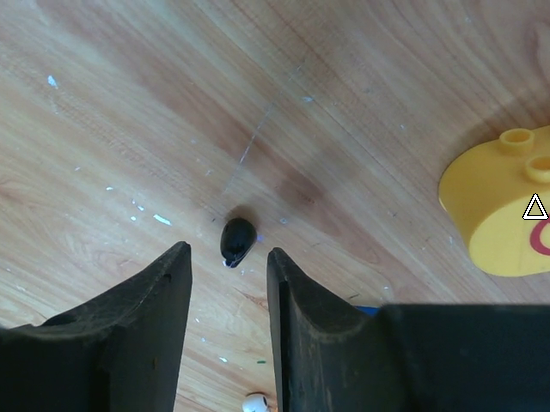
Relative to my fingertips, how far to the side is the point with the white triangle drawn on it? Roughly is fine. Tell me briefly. It's 0.09 m to the right.
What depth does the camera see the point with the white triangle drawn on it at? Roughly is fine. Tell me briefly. Somewhere near 0.11 m.
